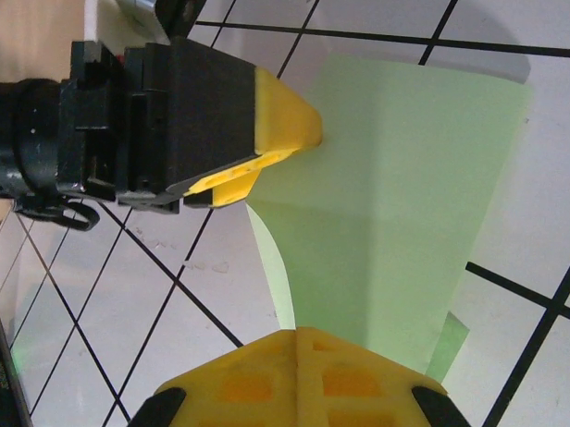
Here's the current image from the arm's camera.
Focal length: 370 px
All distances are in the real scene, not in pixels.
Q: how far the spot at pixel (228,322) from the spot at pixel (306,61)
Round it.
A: Around 18 cm.
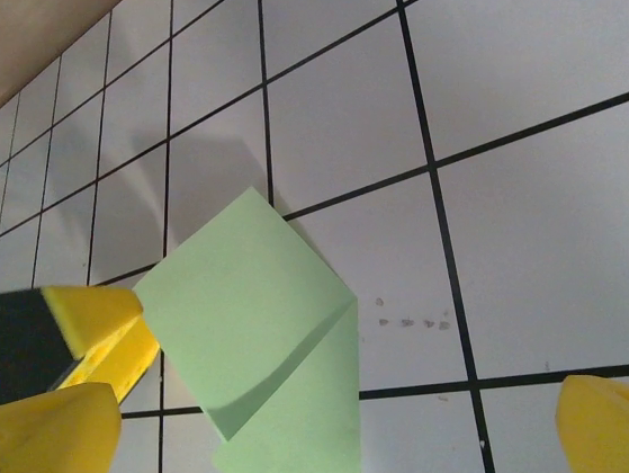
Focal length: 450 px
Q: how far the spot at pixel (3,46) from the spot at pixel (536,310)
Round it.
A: Around 65 cm.
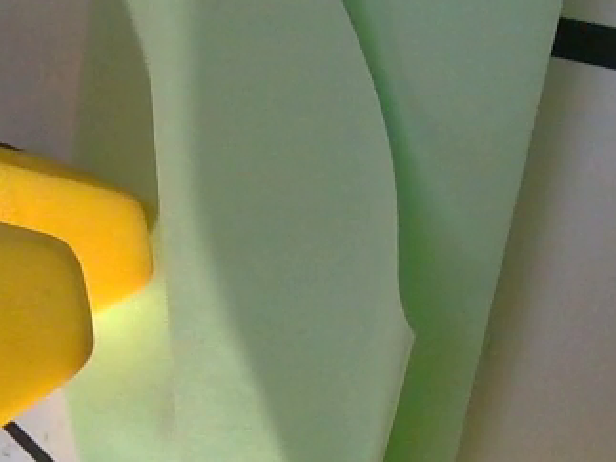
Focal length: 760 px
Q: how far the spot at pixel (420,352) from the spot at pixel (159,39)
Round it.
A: Around 6 cm.
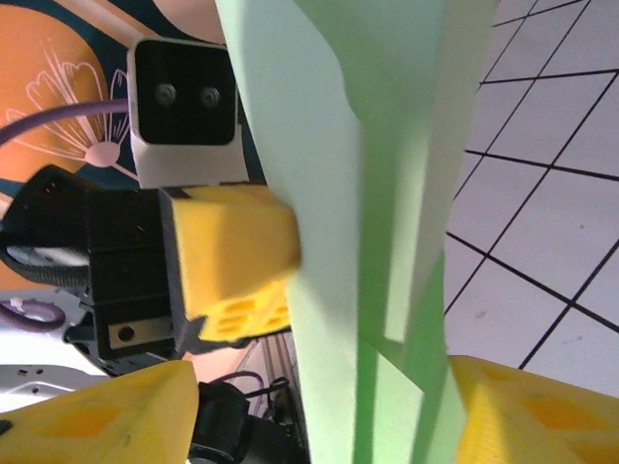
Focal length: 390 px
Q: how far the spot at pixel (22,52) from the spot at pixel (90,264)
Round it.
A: Around 64 cm.
